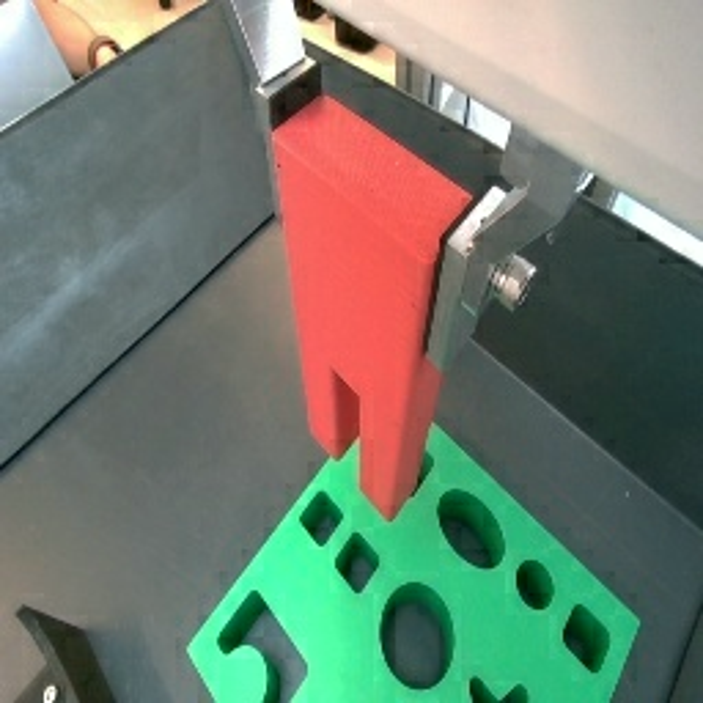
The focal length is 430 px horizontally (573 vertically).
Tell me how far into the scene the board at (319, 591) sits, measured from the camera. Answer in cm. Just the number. 32.0
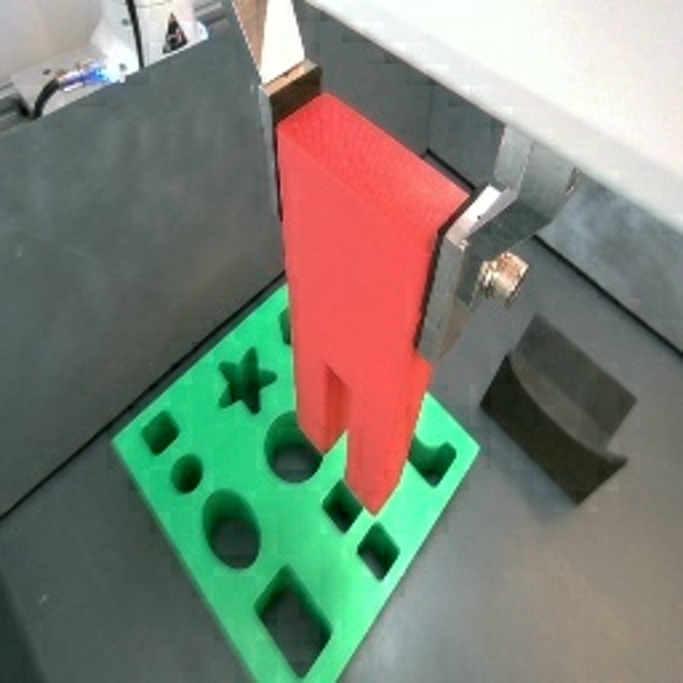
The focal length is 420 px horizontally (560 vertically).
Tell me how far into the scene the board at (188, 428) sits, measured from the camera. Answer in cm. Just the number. 36.6
